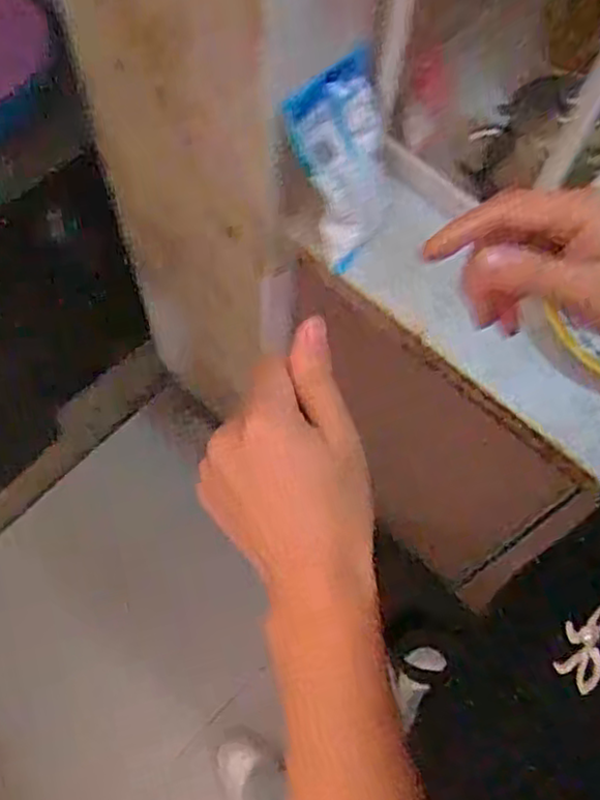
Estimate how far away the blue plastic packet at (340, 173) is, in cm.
68.0
